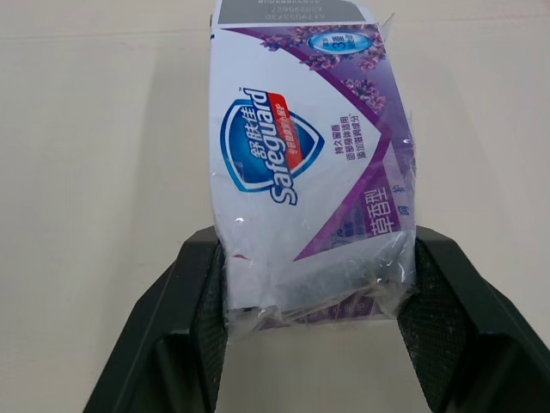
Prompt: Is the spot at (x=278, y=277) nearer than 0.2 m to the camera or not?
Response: Yes.

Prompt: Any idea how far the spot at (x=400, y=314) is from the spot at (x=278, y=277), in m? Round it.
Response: 0.03 m.

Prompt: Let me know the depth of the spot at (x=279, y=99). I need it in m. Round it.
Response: 0.10 m.

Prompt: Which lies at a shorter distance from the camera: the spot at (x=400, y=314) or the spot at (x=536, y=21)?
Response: The spot at (x=400, y=314).

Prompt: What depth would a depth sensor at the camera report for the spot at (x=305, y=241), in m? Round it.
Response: 0.08 m.

